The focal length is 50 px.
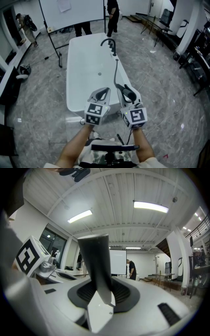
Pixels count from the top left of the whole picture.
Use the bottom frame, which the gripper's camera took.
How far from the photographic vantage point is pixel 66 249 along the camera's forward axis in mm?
2771

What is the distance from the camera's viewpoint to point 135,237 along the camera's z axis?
285.0cm

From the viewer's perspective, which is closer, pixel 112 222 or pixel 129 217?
pixel 129 217

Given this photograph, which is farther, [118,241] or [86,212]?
[118,241]

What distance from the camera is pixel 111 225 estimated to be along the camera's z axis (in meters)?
2.220

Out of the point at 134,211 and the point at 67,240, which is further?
the point at 67,240

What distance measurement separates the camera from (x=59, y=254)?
8.724 feet

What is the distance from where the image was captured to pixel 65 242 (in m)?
2.940

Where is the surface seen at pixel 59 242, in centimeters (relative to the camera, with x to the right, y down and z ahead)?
(-299.3, -55.8, 258.2)

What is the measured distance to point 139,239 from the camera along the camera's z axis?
296.1 cm

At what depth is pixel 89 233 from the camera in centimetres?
308.8

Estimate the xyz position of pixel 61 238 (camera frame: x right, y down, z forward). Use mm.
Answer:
(-2886, -877, 2660)

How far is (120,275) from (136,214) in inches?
187.81

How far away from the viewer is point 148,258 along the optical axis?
3.912 metres

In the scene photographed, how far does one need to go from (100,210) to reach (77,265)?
15.008ft

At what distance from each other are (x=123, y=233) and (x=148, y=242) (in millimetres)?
2259

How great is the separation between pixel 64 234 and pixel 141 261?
22.147ft

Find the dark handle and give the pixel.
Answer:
(96, 262)
